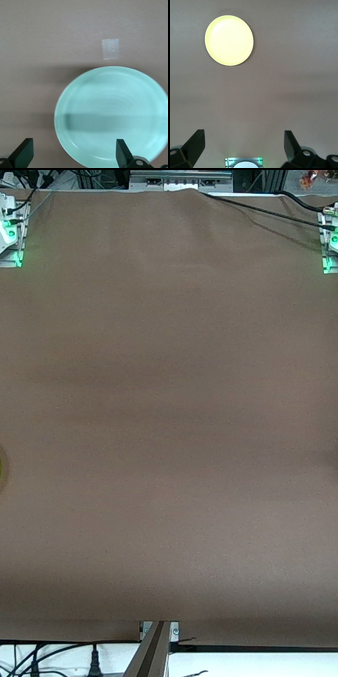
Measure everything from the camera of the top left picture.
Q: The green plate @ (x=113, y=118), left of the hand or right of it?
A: Confirmed: right.
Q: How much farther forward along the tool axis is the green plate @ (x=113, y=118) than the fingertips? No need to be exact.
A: I'd say 7 cm.
